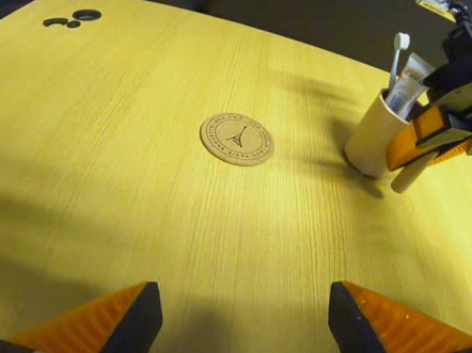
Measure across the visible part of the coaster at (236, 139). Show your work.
Actual size ~ 8.8 cm
Edges: (203, 123), (270, 156)
Apparent size = sqrt((270 - 203)**2 + (156 - 123)**2) = 75 px
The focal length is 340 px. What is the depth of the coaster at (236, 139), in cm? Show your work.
Distance = focal length * actual size / apparent size = 340 * 8.8 / 75 = 39.9 cm
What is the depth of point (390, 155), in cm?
36.4
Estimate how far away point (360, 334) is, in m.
0.10
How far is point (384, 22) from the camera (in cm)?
59.9
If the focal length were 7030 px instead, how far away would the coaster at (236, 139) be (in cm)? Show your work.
Distance = focal length * actual size / apparent size = 7030 * 8.8 / 75 = 824.9 cm
